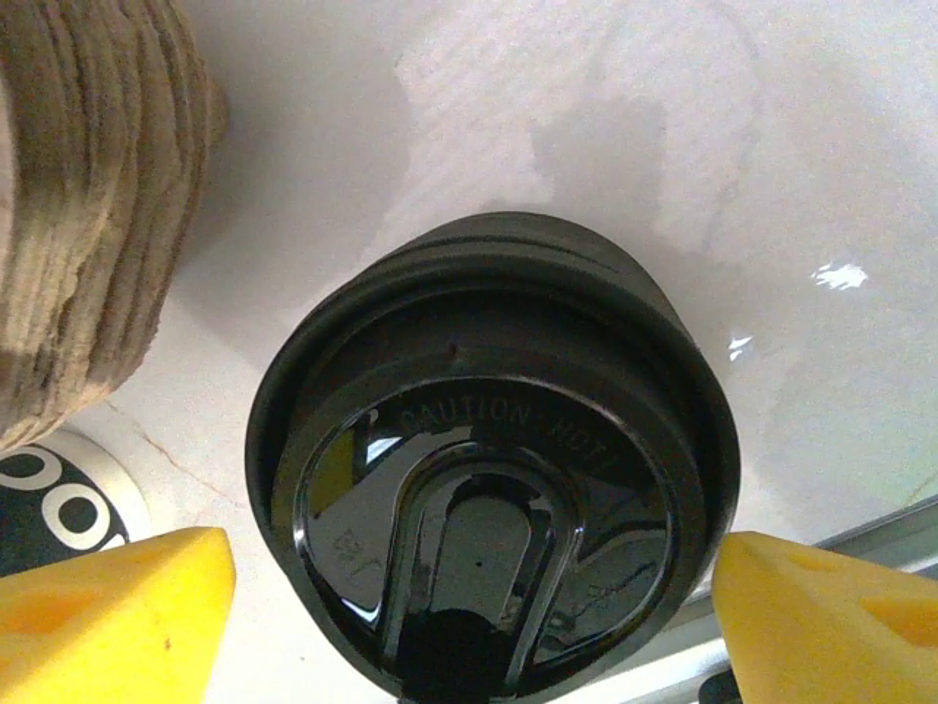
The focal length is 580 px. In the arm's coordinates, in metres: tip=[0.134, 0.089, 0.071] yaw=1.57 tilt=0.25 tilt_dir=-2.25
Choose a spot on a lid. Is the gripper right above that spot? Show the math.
Lid: at (491, 470)
Where the gripper would land: (474, 558)
Gap right in the picture ~ 0.003 m
Gap up in the picture ~ 0.018 m
Picture right, in the arm's axes = (cos(yaw), sin(yaw)) = (cos(1.57), sin(1.57)) = (0.001, 1.000)
Picture up, in the arm's axes = (-sin(yaw), cos(yaw)) = (-1.000, 0.001)
Move = gap right * picture right + gap up * picture up = 0.003 * (0.001, 1.000) + 0.018 * (-1.000, 0.001) = (-0.018, 0.003) m
Goal = tip + move = (0.134, 0.089) + (-0.018, 0.003) = (0.116, 0.092) m
Distance to move = sqrt((-0.018)**2 + 0.003**2) = 0.018 m
Lined up (within 0.02 m)? 0.018 < 0.02, so yes
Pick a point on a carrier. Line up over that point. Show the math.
Carrier: at (88, 191)
Where the gripper would land: (474, 558)
Gap right in the picture ~ -0.054 m
Gap up in the picture ~ 0.058 m
Picture right, in the arm's axes = (cos(yaw), sin(yaw)) = (cos(1.57), sin(1.57)) = (0.001, 1.000)
Picture up, in the arm's axes = (-sin(yaw), cos(yaw)) = (-1.000, 0.001)
Move = gap right * picture right + gap up * picture up = -0.054 * (0.001, 1.000) + 0.058 * (-1.000, 0.001) = (-0.058, -0.054) m
Goal = tip + move = (0.134, 0.089) + (-0.058, -0.054) = (0.076, 0.035) m
Distance to move = sqrt((-0.058)**2 + (-0.054)**2) = 0.079 m
Lined up before moving (within 0.02 m)? 0.079 >= 0.02, so no
